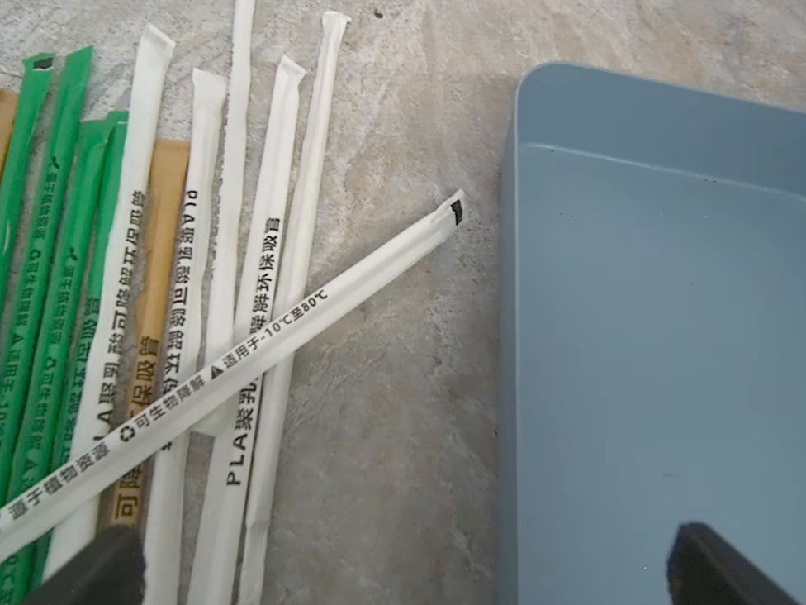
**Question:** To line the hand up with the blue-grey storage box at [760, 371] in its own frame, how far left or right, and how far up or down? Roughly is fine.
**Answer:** 0.13 m to the right; 0.05 m down

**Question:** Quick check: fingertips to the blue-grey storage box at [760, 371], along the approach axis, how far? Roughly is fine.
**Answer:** 0.10 m

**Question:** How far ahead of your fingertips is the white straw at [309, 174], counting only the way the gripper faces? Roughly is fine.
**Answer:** 0.15 m

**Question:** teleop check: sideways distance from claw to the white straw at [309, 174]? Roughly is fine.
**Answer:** 0.04 m to the left

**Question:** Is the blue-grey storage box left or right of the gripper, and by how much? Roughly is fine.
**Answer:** 0.13 m to the right

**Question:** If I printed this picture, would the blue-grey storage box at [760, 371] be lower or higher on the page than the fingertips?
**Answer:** higher

